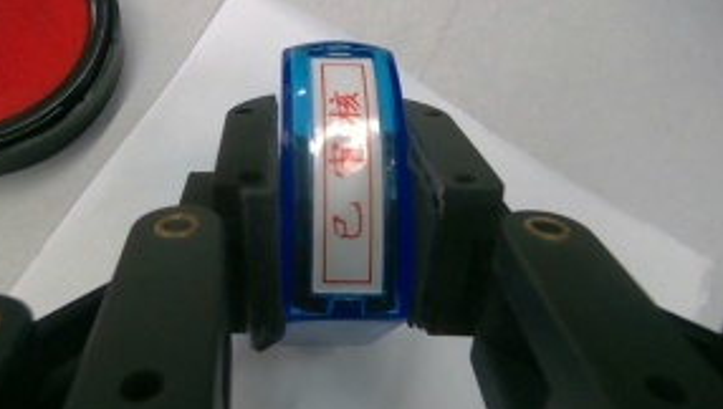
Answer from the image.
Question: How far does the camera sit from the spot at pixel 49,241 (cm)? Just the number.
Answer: 11.6

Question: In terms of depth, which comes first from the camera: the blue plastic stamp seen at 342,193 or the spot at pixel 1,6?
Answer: blue plastic stamp seen at 342,193

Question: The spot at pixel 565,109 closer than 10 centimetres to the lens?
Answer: no

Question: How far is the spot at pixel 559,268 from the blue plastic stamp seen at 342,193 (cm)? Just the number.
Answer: 3.7

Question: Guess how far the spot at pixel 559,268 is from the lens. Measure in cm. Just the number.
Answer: 7.2

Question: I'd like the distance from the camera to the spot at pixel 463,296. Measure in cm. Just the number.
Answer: 9.2

